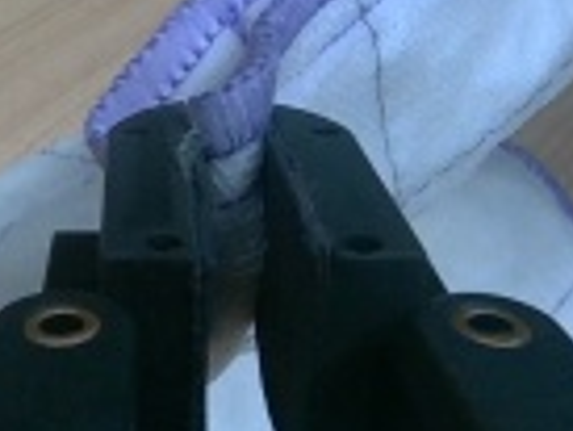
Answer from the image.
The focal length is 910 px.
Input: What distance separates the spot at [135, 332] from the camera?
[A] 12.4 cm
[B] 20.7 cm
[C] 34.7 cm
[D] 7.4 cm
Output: [D] 7.4 cm
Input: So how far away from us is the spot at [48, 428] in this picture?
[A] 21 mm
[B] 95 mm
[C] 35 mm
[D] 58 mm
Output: [D] 58 mm
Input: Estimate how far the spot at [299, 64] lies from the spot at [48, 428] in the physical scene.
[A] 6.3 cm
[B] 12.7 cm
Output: [A] 6.3 cm
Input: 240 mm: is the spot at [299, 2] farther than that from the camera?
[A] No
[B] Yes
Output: [A] No
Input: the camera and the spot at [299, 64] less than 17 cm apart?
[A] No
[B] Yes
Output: [B] Yes
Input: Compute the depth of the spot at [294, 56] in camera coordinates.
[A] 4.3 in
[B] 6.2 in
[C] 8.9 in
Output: [A] 4.3 in
